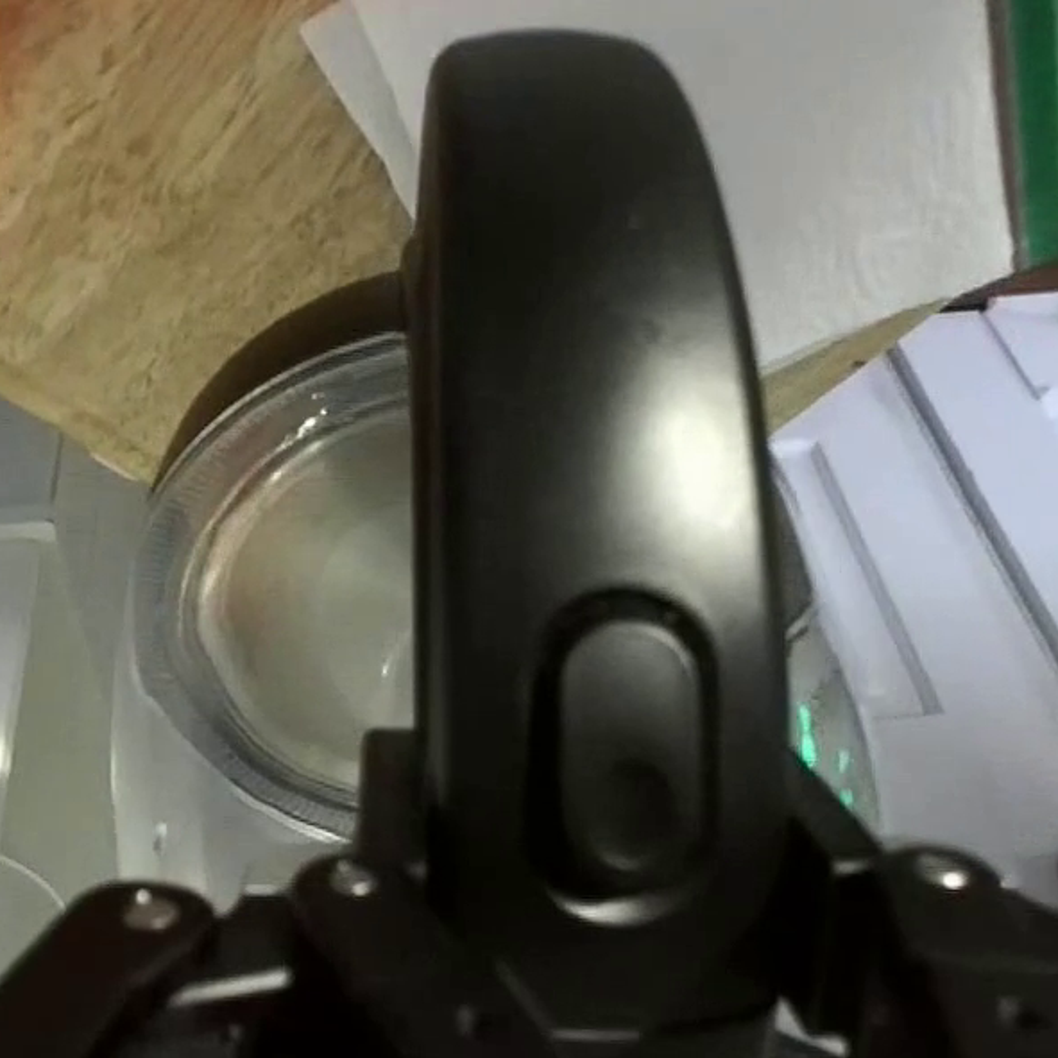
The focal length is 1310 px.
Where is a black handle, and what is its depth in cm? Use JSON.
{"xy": [589, 459], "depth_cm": 13.8}
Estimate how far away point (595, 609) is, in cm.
13.5
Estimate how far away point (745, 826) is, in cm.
13.6
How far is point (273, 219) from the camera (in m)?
0.367
